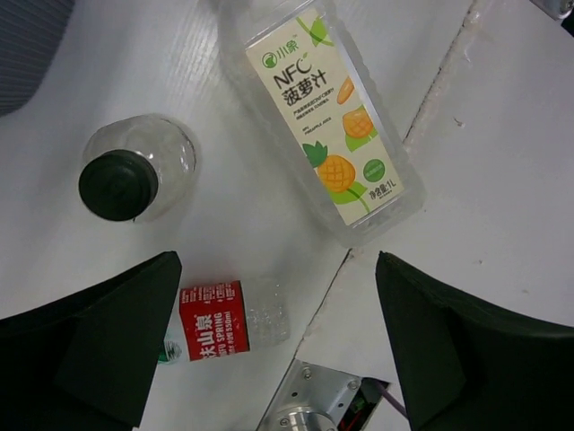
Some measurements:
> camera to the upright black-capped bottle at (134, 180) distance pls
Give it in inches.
The depth is 5.9 in.
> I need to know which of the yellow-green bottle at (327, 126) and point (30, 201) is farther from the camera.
Point (30, 201).
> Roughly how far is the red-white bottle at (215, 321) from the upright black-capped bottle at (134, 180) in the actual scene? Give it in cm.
I get 16.9 cm.
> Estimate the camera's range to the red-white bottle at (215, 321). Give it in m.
Around 0.285 m.
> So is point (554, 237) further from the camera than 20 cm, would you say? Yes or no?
yes
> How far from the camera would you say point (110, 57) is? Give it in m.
The depth is 0.268 m.
